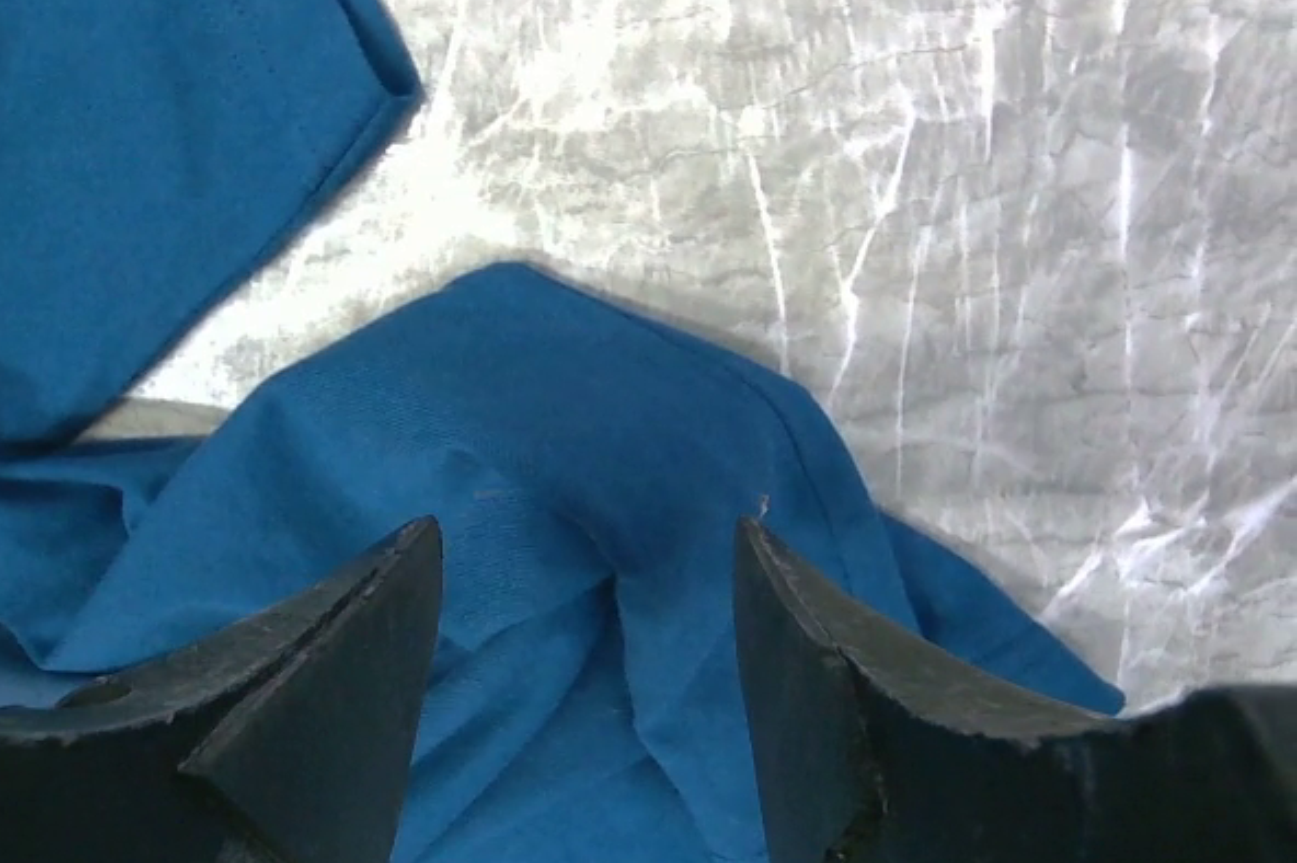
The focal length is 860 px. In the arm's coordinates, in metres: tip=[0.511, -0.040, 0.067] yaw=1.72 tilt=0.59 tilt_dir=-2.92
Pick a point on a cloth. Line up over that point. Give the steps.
Cloth: pixel (588, 447)
Where the gripper would land: (588, 513)
Offset right in the image ~ 0.000 m
Offset up in the image ~ 0.011 m
Image right, in the arm's axes = (cos(yaw), sin(yaw)) = (cos(1.72), sin(1.72)) = (-0.149, 0.989)
Image up, in the arm's axes = (-sin(yaw), cos(yaw)) = (-0.989, -0.149)
Move = offset right * image right + offset up * image up = 0.000 * (-0.149, 0.989) + 0.011 * (-0.989, -0.149) = (-0.011, -0.002) m
New position = tip + move = (0.511, -0.040) + (-0.011, -0.002) = (0.500, -0.042) m
Distance to move = sqrt((-0.011)**2 + (-0.002)**2) = 0.011 m
Already lined up (within 0.02 m)? 0.011 < 0.02, so yes
